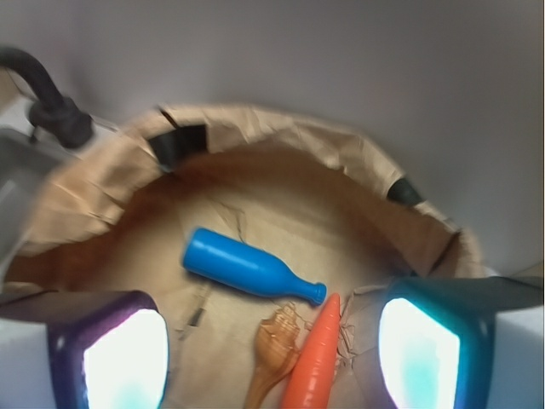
nearer item, the point at (157, 215) vs the point at (144, 133): point at (144, 133)
farthest of the point at (319, 132) and the point at (334, 358): point at (319, 132)
the point at (318, 134) distance from viewpoint (inches): 9.0
the point at (148, 210) camera range (inches): 10.1
the point at (186, 330) z-depth (inches): 8.8
